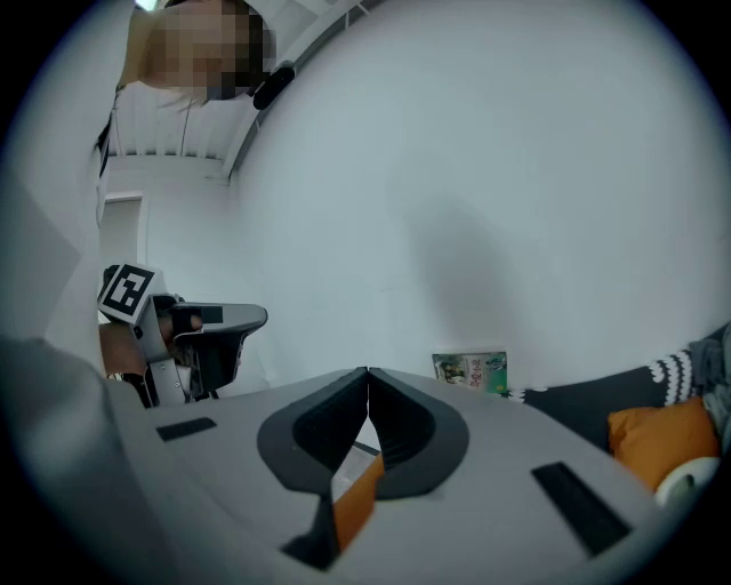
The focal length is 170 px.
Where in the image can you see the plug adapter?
This photo doesn't show any plug adapter.
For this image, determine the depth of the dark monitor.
This image doesn't seem to have a dark monitor in it.
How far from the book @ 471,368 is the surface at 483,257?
roughly 12.1 inches
